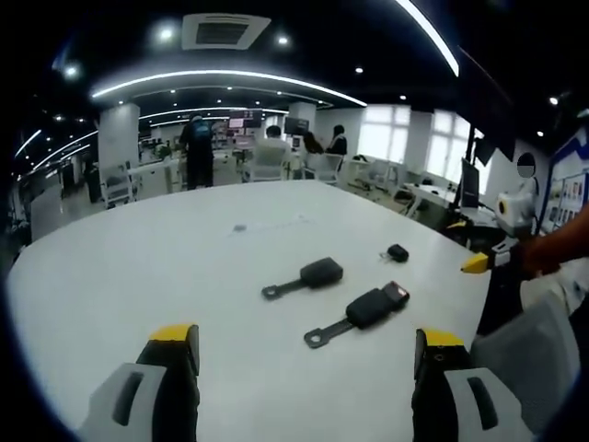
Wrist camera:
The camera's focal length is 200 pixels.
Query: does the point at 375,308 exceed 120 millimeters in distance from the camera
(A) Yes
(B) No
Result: (A) Yes
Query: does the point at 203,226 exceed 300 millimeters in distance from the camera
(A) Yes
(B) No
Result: (A) Yes
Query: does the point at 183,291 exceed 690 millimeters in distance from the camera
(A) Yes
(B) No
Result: (B) No
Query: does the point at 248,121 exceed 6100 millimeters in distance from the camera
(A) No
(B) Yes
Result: (A) No
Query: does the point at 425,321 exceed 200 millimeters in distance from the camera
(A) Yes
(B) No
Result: (A) Yes
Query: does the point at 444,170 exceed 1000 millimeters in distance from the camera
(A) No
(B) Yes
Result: (B) Yes
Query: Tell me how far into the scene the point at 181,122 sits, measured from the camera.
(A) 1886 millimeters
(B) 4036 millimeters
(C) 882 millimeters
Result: (B) 4036 millimeters
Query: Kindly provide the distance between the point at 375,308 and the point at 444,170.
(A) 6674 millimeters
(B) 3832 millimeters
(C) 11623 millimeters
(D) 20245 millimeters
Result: (B) 3832 millimeters
